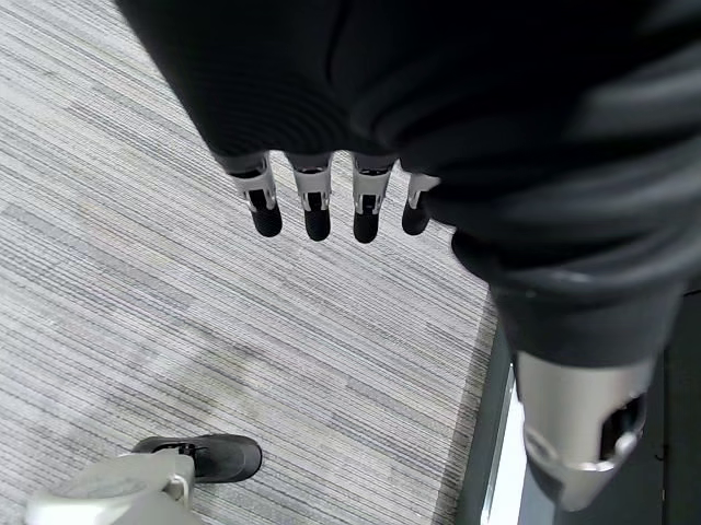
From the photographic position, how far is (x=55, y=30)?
2.308 ft

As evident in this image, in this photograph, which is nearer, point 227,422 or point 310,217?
point 310,217

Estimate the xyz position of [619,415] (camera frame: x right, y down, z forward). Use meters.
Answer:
(0.053, 0.027, 0.069)

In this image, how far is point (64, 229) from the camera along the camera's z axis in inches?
23.08

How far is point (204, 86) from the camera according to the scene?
6.7 centimetres

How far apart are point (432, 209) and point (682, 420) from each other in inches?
33.11

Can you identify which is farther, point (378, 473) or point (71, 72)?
point (71, 72)

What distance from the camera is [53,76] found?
2.197 feet

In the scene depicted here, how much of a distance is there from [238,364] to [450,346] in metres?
0.436

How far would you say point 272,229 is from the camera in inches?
7.71

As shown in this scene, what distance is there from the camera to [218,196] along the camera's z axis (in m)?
0.690

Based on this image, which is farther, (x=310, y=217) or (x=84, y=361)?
(x=84, y=361)

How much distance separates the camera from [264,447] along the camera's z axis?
0.571 metres

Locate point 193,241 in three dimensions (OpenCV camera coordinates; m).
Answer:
(-0.306, -0.077, 0.645)

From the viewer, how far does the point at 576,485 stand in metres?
0.088

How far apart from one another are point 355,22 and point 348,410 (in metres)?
0.646

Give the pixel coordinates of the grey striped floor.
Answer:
(164, 305)

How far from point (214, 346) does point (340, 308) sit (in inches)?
9.47
